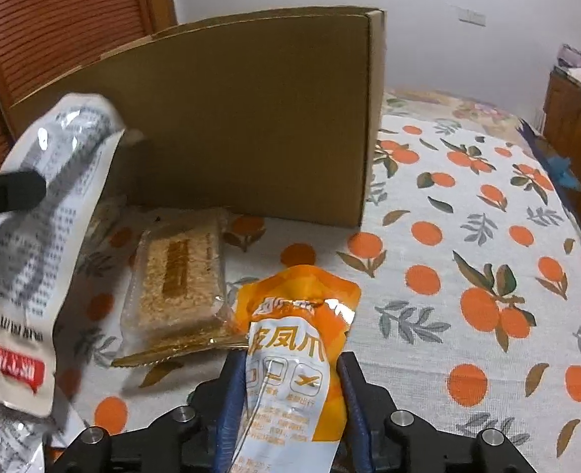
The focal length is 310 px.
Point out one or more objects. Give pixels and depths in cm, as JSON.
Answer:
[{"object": "orange pouch", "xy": [299, 356], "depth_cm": 10.3}, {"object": "orange-print bench", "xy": [476, 255], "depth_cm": 16.4}, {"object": "sesame bar", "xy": [178, 280], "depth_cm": 14.6}]

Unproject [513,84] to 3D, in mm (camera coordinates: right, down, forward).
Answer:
(1446, -1059, 1472)

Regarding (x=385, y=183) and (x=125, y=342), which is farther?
(x=385, y=183)

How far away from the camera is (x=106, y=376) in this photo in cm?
12.7

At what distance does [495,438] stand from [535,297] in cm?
12.1

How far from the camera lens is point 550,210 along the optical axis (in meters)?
0.187

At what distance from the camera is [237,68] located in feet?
0.432

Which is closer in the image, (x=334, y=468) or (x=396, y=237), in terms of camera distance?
(x=334, y=468)

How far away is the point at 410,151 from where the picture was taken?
257mm

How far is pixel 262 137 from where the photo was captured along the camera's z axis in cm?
15.8

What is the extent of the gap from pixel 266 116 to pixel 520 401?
0.185 metres

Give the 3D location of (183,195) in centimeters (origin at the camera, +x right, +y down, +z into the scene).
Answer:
(-7.5, -3.0, 20.9)

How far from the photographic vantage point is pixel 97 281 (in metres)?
0.176

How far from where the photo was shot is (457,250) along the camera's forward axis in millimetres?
168

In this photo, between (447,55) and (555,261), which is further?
(447,55)

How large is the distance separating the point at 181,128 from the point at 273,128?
0.057 metres

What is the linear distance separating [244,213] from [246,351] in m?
0.113

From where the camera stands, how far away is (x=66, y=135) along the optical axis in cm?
11.7
